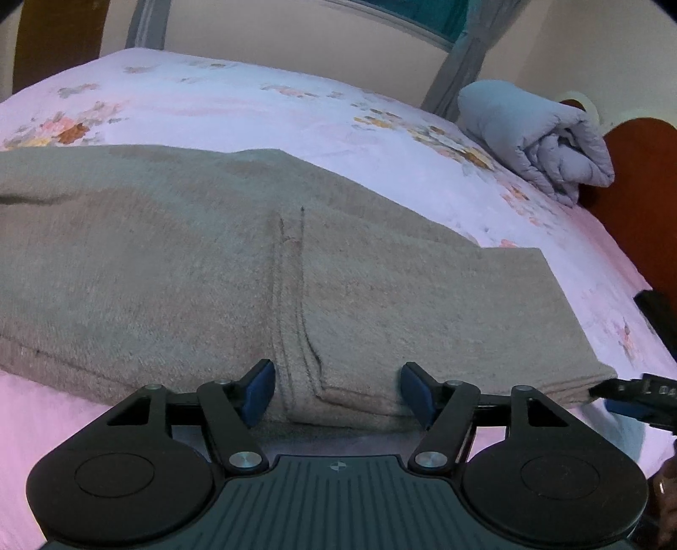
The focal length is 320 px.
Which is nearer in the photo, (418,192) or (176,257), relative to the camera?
(176,257)

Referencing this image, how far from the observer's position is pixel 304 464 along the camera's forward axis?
6.1 centimetres

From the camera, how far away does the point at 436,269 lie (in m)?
0.213

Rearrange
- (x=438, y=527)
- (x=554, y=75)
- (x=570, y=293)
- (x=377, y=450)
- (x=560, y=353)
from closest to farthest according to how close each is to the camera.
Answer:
(x=438, y=527)
(x=377, y=450)
(x=560, y=353)
(x=570, y=293)
(x=554, y=75)

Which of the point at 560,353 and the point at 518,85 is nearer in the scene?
the point at 560,353

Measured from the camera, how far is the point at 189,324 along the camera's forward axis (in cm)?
12.7

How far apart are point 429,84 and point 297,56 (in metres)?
0.735

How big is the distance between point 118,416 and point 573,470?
0.116m

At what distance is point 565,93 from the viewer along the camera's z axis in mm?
993

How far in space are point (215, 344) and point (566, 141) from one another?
1.153 meters

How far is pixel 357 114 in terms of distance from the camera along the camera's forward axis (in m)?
0.613

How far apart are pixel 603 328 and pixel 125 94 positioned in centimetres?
84.3

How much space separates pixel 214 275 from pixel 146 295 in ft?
0.119

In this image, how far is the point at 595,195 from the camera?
88.3 centimetres

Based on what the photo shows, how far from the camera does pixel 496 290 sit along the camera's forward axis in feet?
0.722

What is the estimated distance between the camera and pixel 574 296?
34.5 cm

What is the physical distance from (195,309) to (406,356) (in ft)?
0.338

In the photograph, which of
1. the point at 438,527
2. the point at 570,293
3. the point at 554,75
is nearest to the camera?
the point at 438,527

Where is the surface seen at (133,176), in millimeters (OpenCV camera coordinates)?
(-143, -81, 178)

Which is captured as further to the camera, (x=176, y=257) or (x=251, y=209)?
(x=251, y=209)

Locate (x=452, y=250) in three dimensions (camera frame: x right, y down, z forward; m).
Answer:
(0.089, -0.031, 0.235)

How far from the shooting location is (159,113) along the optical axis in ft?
1.130

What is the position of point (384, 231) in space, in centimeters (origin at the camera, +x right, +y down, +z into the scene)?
(3.4, -4.3, 22.5)
